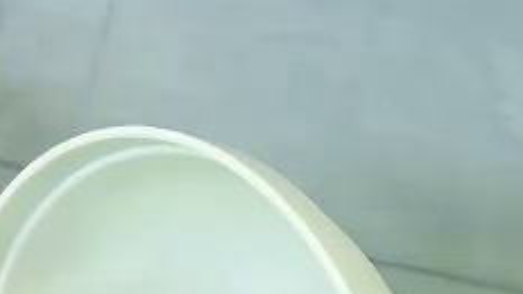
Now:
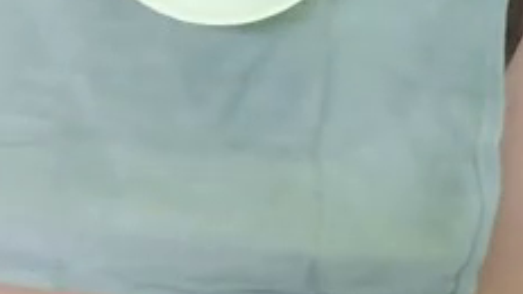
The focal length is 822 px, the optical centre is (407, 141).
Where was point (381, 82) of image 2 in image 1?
out of view
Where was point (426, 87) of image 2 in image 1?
out of view
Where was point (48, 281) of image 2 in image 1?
out of view
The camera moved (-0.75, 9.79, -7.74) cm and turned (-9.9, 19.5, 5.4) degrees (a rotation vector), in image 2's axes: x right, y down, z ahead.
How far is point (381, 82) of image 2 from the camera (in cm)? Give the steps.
Match in image 1: out of view, so can't triangulate
Depth by eye ≈ 37.0 cm
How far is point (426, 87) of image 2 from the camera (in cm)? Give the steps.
Match in image 1: out of view, so can't triangulate
Depth by eye ≈ 36.9 cm
